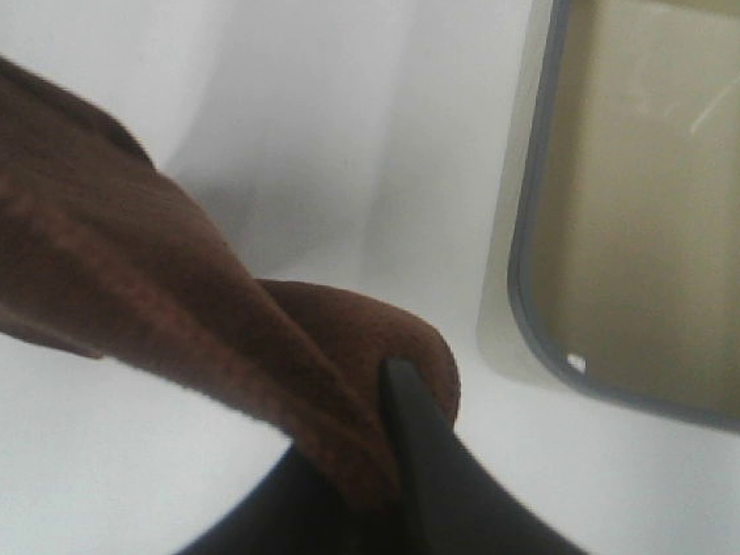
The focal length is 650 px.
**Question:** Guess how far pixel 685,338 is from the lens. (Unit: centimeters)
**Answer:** It's about 47.3 cm away.

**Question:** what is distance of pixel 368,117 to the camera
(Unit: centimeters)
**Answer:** Around 51.9 cm.

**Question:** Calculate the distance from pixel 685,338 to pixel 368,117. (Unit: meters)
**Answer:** approx 0.287 m

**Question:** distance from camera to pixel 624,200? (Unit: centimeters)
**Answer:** 49.3 cm, roughly.

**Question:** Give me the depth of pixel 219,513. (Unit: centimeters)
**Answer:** 45.2 cm from the camera.

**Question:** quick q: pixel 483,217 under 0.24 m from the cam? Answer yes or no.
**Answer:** no

